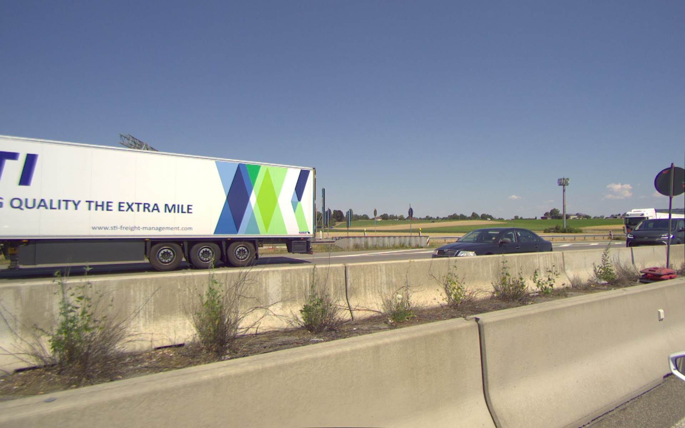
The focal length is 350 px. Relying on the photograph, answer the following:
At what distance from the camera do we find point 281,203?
14.4 meters

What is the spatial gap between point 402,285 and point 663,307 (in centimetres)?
322

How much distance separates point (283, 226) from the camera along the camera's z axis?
14386 millimetres

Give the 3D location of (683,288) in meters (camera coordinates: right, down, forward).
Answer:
(4.03, 0.82, 4.18)

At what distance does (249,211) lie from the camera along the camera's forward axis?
1370 cm

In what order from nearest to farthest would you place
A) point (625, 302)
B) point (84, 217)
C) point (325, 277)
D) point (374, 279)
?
point (625, 302)
point (325, 277)
point (374, 279)
point (84, 217)

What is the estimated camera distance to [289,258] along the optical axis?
16.4 m

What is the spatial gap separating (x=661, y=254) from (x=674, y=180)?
350cm

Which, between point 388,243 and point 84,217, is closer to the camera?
point 84,217

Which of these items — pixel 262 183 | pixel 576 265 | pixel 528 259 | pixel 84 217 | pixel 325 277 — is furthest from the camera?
pixel 262 183

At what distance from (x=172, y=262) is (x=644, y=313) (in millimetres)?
14555

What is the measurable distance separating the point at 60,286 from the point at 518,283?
10252 mm

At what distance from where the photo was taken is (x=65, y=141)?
10.9 meters

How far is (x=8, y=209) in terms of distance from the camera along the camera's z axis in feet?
33.2

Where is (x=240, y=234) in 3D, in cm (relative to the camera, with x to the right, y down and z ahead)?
(-401, 67, 1345)

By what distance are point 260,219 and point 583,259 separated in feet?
35.1

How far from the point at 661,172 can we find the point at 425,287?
8.21m

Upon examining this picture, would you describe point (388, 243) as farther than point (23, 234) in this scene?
Yes

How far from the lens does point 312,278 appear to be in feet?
16.0

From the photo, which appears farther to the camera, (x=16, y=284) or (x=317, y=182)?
(x=317, y=182)

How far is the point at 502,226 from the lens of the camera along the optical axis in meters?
11.3

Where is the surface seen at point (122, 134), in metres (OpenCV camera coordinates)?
(-13.10, -4.60, 20.64)

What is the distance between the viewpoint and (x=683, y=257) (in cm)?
1215
